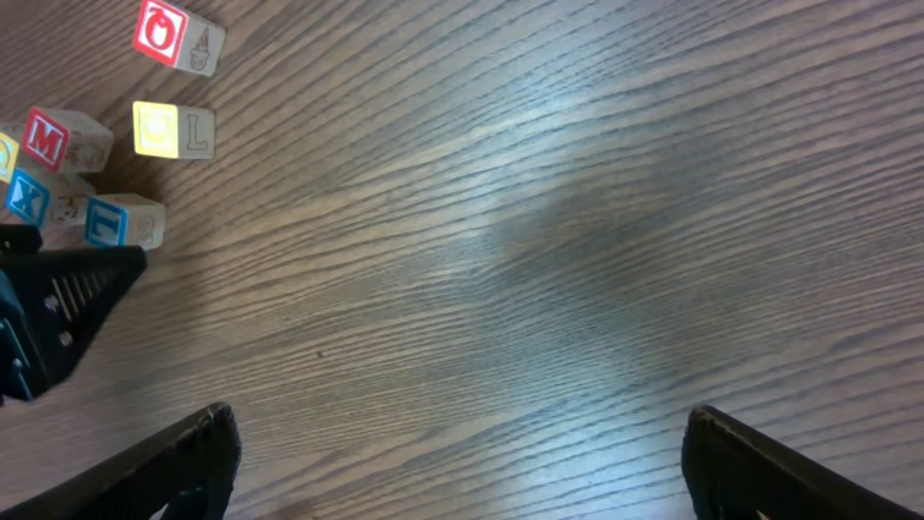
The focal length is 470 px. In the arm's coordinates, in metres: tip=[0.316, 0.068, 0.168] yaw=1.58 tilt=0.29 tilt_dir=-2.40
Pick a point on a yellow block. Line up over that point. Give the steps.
Yellow block: at (155, 114)
Going straight down, the gripper lands at: (521, 255)
Offset right in the image ≈ -0.207 m
Offset up in the image ≈ 0.077 m
Image right, in the arm's axes = (cos(yaw), sin(yaw)) = (cos(1.58), sin(1.58)) = (-0.009, 1.000)
Image up, in the arm's axes = (-sin(yaw), cos(yaw)) = (-1.000, -0.009)
Move = offset right * image right + offset up * image up = -0.207 * (-0.009, 1.000) + 0.077 * (-1.000, -0.009) = (-0.075, -0.208) m
Goal = tip + move = (0.316, 0.068) + (-0.075, -0.208) = (0.241, -0.140) m
Distance to move = sqrt((-0.075)^2 + (-0.208)^2) = 0.221 m
Lined up before moving (within 0.02 m)? 0.221 >= 0.02, so no
